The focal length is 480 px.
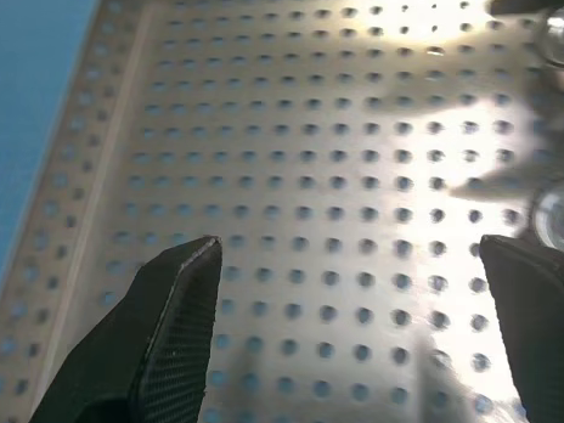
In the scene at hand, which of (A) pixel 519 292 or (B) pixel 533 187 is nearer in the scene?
(A) pixel 519 292

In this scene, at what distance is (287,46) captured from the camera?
25.2 cm

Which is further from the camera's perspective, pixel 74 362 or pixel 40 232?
pixel 40 232

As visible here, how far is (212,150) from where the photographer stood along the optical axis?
241 millimetres

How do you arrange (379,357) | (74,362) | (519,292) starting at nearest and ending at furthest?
(74,362)
(519,292)
(379,357)

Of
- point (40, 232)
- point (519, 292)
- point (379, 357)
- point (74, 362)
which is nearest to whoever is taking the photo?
point (74, 362)

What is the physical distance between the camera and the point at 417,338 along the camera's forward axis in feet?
0.608

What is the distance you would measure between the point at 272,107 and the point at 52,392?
0.196 m

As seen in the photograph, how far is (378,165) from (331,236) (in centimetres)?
3.9

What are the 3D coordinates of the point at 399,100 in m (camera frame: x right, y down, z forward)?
(0.056, -0.053, 0.225)

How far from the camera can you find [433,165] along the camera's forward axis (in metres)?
0.209

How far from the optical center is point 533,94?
0.208m

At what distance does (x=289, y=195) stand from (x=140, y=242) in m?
0.075

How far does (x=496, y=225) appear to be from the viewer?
193 mm

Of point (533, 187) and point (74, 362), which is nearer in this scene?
point (74, 362)

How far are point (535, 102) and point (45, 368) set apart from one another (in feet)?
0.799

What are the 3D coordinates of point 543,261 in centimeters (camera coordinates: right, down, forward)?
(4.4, 0.9, 7.9)

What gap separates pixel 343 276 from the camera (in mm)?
202

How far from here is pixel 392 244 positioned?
0.201m

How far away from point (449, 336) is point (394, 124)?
0.098 meters

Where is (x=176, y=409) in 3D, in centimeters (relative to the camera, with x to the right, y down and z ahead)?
(-1.6, 3.0, 7.3)

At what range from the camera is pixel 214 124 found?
24.7cm

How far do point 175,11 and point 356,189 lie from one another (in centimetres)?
15.7
